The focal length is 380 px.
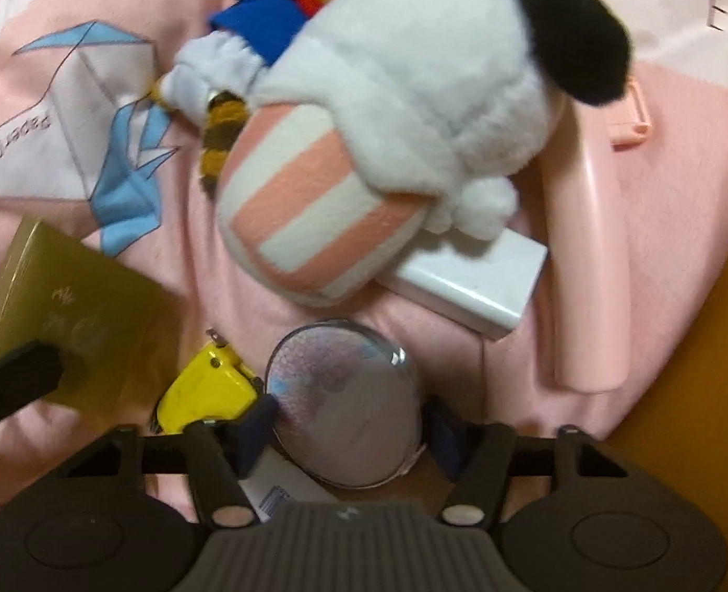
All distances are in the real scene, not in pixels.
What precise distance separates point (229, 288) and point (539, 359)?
0.123 meters

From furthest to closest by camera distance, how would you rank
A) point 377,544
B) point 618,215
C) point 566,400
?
point 566,400
point 618,215
point 377,544

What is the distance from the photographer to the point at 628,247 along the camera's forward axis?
11.7cm

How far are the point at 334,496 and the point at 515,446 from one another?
0.262 ft

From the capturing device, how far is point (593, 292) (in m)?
0.109

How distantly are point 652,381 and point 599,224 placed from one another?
2.51 inches

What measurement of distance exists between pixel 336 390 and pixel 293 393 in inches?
0.61

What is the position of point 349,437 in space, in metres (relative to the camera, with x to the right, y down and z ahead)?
(-0.004, 0.047, 0.124)

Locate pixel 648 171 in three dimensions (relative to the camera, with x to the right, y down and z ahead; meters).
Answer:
(0.109, -0.049, 0.115)

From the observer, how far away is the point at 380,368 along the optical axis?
0.120m

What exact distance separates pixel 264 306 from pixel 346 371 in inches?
2.02

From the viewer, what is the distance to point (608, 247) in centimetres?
10.6

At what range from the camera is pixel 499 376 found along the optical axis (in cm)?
13.6

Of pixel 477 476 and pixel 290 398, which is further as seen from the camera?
pixel 290 398

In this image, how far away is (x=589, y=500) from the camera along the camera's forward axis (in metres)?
0.054

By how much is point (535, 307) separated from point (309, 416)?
88 millimetres

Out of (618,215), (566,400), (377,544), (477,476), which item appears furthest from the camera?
(566,400)

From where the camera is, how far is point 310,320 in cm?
15.1

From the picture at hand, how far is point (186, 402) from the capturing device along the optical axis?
152 mm

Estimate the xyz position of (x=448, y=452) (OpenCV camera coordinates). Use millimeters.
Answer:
(23, 43, 100)

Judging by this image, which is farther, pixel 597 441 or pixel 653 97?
pixel 653 97

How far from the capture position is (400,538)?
50 mm
